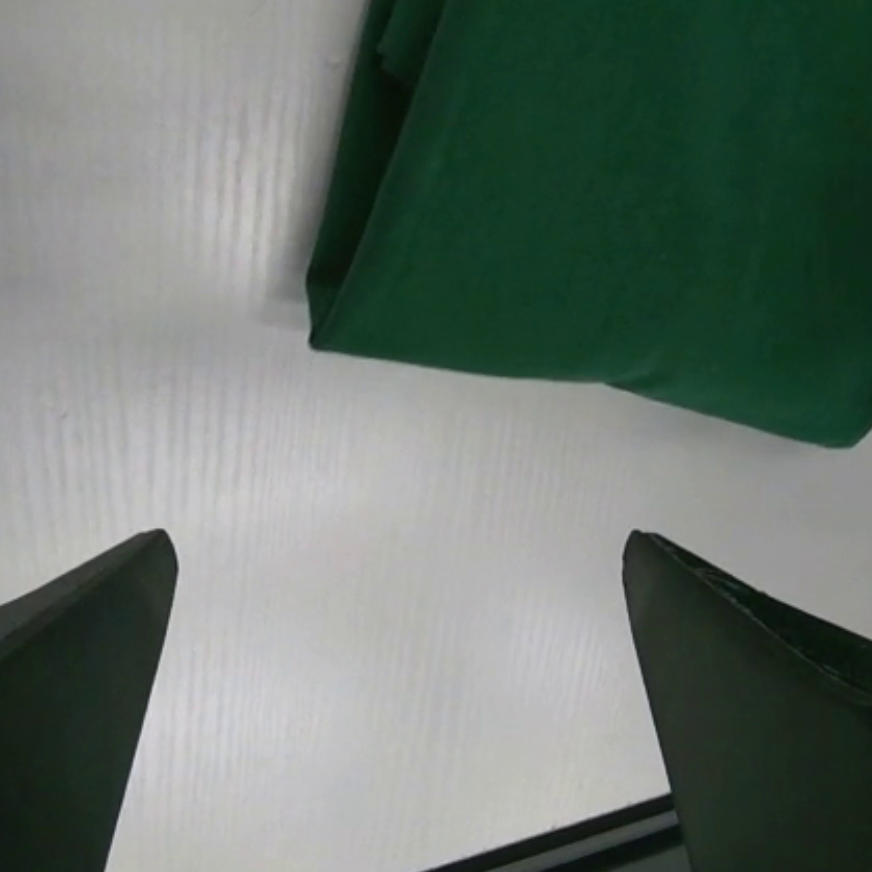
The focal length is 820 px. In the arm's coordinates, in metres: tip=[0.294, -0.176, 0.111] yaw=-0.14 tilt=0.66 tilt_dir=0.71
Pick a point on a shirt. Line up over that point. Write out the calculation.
Shirt: at (671, 173)
Where the gripper would land: (242, 398)
Gap right in the image: about 0.110 m
Gap up in the image: about 0.058 m
Image right, in the arm's axes = (cos(yaw), sin(yaw)) = (cos(-0.14), sin(-0.14)) = (0.990, -0.140)
Image up, in the arm's axes = (-sin(yaw), cos(yaw)) = (0.140, 0.990)
Move = gap right * image right + gap up * image up = 0.110 * (0.990, -0.140) + 0.058 * (0.140, 0.990) = (0.117, 0.042) m
New position = tip + move = (0.294, -0.176) + (0.117, 0.042) = (0.411, -0.134) m
Length of the move = sqrt(0.117^2 + 0.042^2) = 0.124 m
Lined up before the move (within 0.02 m)? 0.124 >= 0.02, so no
